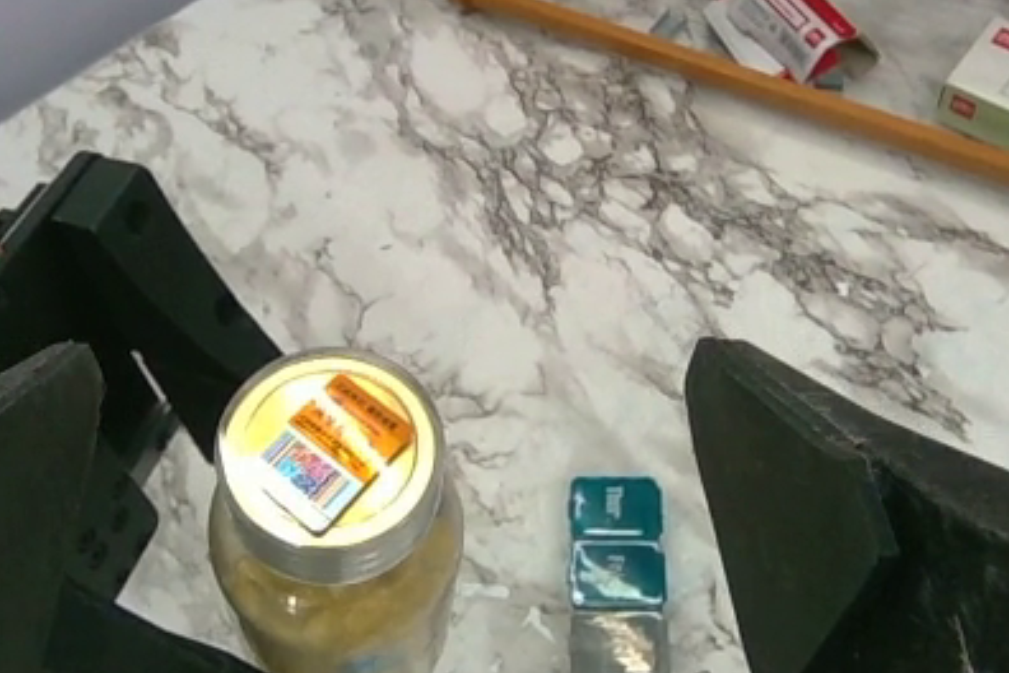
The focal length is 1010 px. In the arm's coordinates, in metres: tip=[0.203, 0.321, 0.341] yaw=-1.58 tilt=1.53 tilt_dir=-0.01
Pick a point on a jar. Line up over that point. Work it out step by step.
Jar: at (335, 551)
Spot straight below the gripper: (426, 444)
Offset right in the picture ≈ -0.016 m
Offset up in the picture ≈ -0.018 m
Picture right, in the arm's axes = (cos(yaw), sin(yaw)) = (cos(-1.58), sin(-1.58)) = (-0.009, -1.000)
Picture up, in the arm's axes = (-sin(yaw), cos(yaw)) = (1.000, -0.009)
Move = offset right * picture right + offset up * picture up = -0.016 * (-0.009, -1.000) + (-0.018) * (1.000, -0.009) = (-0.018, 0.016) m
Goal = tip + move = (0.203, 0.321) + (-0.018, 0.016) = (0.185, 0.337) m
Distance to move = sqrt((-0.018)^2 + 0.016^2) = 0.024 m
Already lined up (within 0.02 m)? 0.024 >= 0.02, so no
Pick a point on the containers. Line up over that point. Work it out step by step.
Containers: at (622, 602)
Spot straight below the gripper: (426, 444)
Offset right in the picture ≈ 0.035 m
Offset up in the picture ≈ 0.052 m (measured in the arm's xy plane; from this camera angle, the point appears below the landing spot)
Picture right, in the arm's axes = (cos(yaw), sin(yaw)) = (cos(-1.58), sin(-1.58)) = (-0.009, -1.000)
Picture up, in the arm's axes = (-sin(yaw), cos(yaw)) = (1.000, -0.009)
Move = offset right * picture right + offset up * picture up = 0.035 * (-0.009, -1.000) + 0.052 * (1.000, -0.009) = (0.052, -0.035) m
Goal = tip + move = (0.203, 0.321) + (0.052, -0.035) = (0.255, 0.286) m
Distance to move = sqrt(0.052^2 + (-0.035)^2) = 0.063 m
Already lined up (within 0.02 m)? 0.063 >= 0.02, so no
